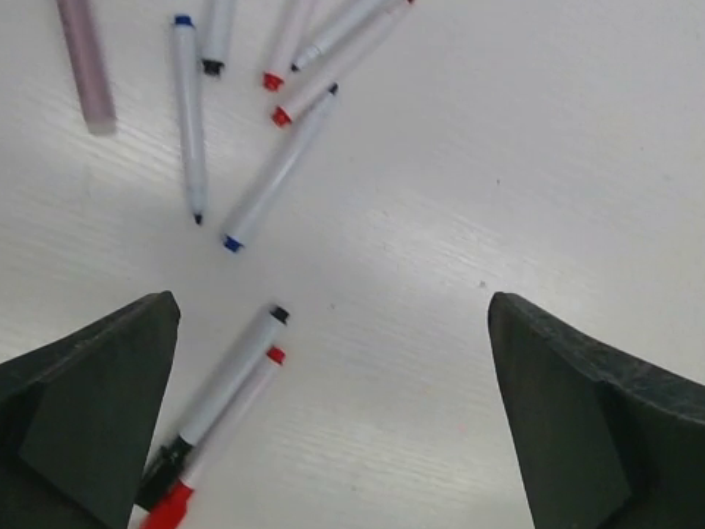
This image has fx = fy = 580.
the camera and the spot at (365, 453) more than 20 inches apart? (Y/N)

N

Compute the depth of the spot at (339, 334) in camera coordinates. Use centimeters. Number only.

27.2

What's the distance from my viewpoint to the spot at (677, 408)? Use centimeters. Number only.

7.4

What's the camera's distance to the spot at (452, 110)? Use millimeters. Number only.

273

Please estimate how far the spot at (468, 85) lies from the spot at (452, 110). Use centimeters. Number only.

1.5

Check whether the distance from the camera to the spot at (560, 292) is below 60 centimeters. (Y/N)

Y

